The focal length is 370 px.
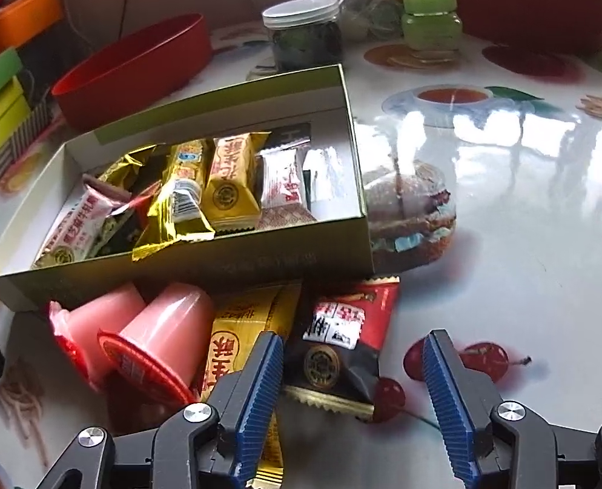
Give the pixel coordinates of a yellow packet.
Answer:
[243, 346]

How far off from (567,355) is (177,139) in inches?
11.11

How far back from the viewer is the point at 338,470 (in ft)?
0.37

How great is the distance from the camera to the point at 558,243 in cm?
14.4

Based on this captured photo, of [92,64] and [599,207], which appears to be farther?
[92,64]

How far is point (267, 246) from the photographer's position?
145mm

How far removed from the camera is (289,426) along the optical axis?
0.416 feet

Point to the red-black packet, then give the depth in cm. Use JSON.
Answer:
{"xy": [346, 340], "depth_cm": 12.2}

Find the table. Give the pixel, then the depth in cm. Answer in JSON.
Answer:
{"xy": [533, 207], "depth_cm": 16.1}

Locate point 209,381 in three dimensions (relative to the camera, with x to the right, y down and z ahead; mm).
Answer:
(-33, 48, 122)

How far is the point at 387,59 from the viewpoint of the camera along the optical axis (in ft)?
1.01

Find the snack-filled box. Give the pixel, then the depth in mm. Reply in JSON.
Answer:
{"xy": [231, 256], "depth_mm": 149}

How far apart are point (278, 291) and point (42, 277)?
5.27 inches

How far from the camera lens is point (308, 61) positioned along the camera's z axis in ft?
1.01

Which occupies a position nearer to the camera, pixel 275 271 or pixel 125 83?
pixel 275 271

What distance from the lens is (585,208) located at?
15.2 cm

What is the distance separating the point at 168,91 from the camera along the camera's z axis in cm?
36.5

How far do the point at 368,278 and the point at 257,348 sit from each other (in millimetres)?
68

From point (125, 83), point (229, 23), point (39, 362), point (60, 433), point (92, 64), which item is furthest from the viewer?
point (229, 23)

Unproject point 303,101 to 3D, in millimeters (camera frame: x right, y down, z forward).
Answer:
(0, -100, 249)

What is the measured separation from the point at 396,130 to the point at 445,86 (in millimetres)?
76
